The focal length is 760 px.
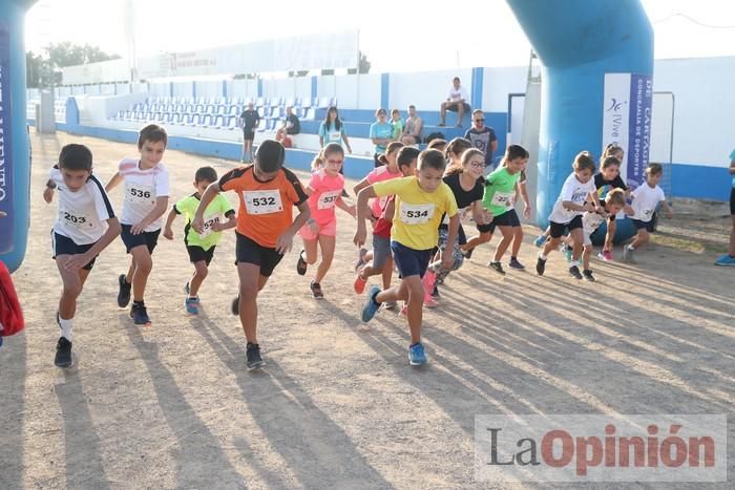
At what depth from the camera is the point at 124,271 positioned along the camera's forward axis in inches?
322

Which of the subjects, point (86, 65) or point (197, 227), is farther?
point (86, 65)

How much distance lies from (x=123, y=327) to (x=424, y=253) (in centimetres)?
252

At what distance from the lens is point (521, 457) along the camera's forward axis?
3.90 m

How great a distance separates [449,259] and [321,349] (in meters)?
1.16

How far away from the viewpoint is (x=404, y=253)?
215 inches

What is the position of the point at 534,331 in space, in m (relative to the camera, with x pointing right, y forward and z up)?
(1.39, 6.27, -0.71)

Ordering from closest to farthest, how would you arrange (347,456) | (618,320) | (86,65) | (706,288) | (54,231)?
(347,456) → (54,231) → (618,320) → (706,288) → (86,65)

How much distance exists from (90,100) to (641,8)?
4028 cm

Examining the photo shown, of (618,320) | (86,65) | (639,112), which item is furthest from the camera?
(86,65)

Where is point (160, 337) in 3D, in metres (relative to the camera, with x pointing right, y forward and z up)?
(-1.61, 5.88, -0.72)

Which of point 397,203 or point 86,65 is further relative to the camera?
point 86,65

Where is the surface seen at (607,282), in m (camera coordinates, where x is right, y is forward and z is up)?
(2.60, 8.20, -0.41)

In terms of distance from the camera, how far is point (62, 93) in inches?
2309

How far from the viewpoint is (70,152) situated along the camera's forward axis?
16.3ft

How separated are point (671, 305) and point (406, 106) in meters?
16.5

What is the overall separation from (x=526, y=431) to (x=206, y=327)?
297cm

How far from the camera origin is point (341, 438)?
13.3 feet

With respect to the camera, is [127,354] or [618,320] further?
[618,320]

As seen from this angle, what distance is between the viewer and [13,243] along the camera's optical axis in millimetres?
7164

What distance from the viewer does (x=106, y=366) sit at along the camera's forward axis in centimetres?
516

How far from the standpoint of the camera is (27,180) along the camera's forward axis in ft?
24.1

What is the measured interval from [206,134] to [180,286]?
2571 centimetres
